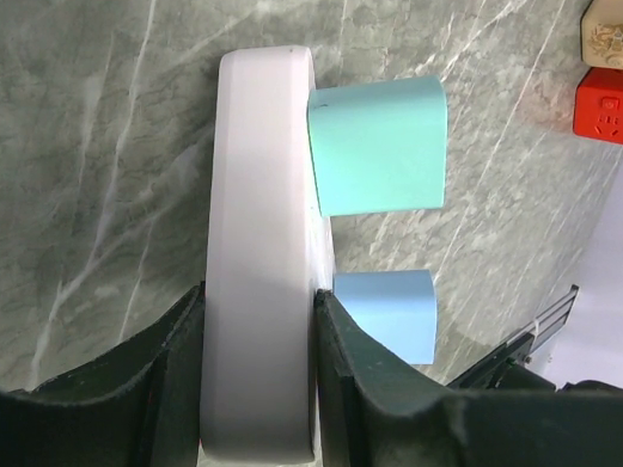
Q1. camera to pixel (177, 272) distance pls
Answer in centimeters.
A1. 19.3 cm

Q2. How much distance lies between pixel (502, 16) and pixel (139, 190), point to point (centimeters)?
A2. 26.0 cm

Q3. How far is pixel (419, 258) to pixel (177, 272) (centimeters)?
A3. 20.3 cm

Q4. As seen in the photo, which lies farther from the camera: pixel (139, 190) or pixel (419, 258)?
A4. pixel (419, 258)

Q5. Estimate depth: pixel (582, 287). Answer in centimeters.
A5. 78.8 cm

Q6. Tell me the distance from the camera to pixel (502, 16). Answer in centimeters.
A6. 30.5 cm

